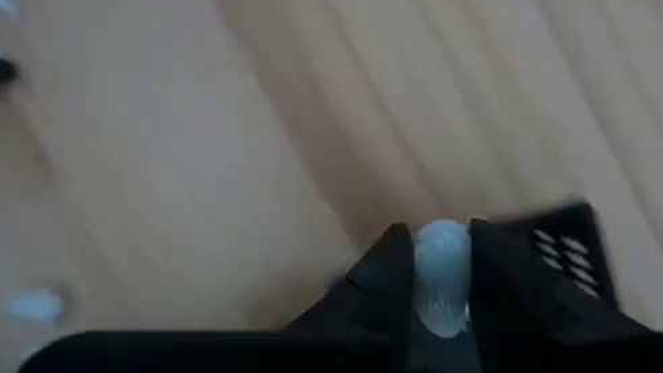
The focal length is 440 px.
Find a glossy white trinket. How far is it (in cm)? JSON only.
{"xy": [439, 265], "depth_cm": 9.8}
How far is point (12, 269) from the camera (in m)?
0.22
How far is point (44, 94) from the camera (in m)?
0.22
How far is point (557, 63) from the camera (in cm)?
22.9
